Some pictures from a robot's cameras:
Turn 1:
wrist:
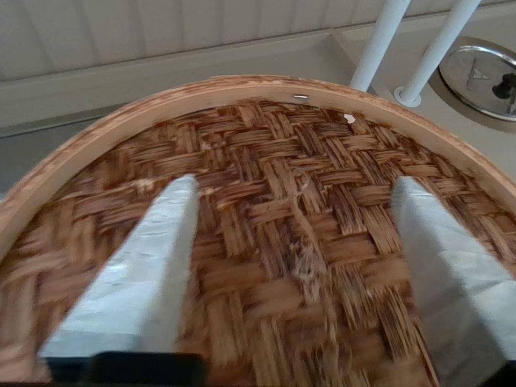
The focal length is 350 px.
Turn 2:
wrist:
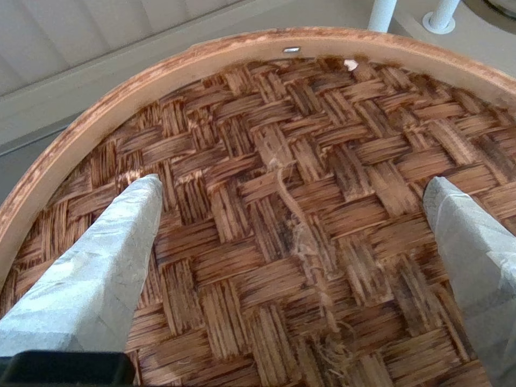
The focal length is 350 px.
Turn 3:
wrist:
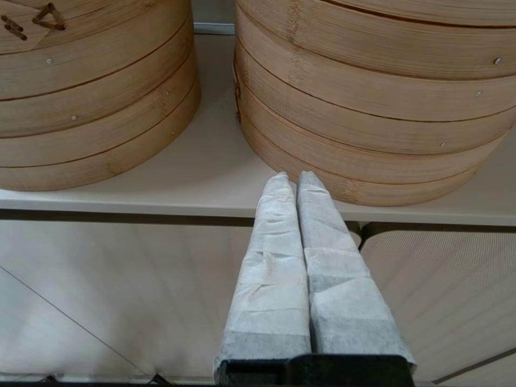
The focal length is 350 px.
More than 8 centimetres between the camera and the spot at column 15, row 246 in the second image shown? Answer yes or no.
yes
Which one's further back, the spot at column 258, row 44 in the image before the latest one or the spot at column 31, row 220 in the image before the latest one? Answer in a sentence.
Of the spot at column 258, row 44 in the image before the latest one and the spot at column 31, row 220 in the image before the latest one, the one sitting further away is the spot at column 258, row 44 in the image before the latest one.
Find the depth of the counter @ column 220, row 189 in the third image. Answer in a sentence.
The camera is separated from the counter @ column 220, row 189 in the third image by 26.0 centimetres.
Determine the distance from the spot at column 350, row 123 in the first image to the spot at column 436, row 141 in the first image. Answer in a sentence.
The straight-line distance between the spot at column 350, row 123 in the first image and the spot at column 436, row 141 in the first image is 5.1 centimetres.
